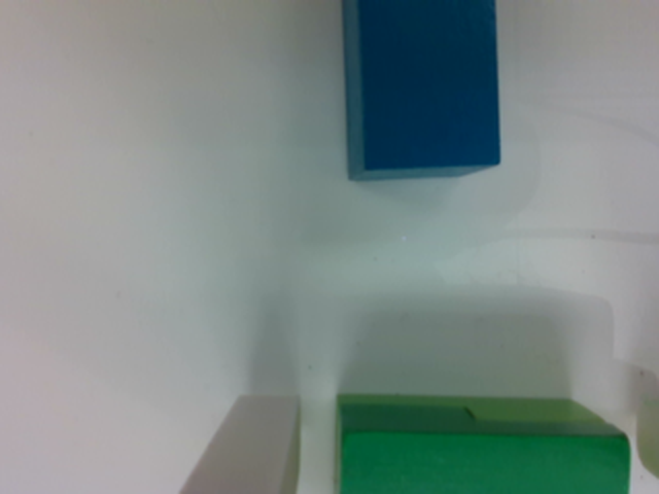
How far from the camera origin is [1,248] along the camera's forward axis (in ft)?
0.510

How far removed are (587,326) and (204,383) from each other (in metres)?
0.097

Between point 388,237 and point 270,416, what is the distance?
52 mm

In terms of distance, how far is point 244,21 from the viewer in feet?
0.509

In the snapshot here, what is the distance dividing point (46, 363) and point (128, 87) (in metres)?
0.071

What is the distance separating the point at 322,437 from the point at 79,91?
4.09 inches

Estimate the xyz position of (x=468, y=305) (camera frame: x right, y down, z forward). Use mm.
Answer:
(34, 15, 158)

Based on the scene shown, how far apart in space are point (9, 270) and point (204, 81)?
0.066 metres

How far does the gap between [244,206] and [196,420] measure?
5.4cm

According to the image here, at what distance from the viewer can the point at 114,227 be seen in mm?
156

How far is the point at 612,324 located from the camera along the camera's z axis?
0.522ft

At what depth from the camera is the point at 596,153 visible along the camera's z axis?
0.518ft

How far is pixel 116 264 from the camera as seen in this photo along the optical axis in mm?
156

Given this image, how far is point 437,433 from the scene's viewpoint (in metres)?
0.129

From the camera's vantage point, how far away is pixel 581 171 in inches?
6.22

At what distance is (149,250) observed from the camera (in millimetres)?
156

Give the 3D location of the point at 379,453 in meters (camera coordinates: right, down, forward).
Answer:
(0.010, 0.042, 0.129)

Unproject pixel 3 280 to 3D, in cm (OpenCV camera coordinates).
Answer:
(-8.0, 0.9, 15.6)
